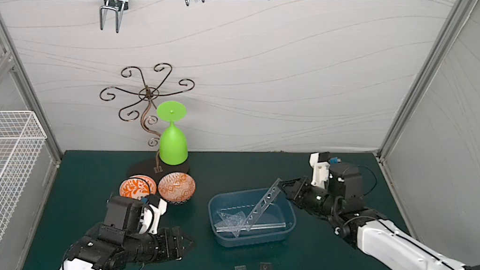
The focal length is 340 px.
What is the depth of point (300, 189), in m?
0.782
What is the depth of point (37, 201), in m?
1.159
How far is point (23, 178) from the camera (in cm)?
73.1
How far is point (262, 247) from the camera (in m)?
1.005
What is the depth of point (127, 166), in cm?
117.4
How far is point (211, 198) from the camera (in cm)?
103.1
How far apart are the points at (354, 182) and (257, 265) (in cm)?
39.2
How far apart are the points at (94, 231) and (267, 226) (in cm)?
56.2
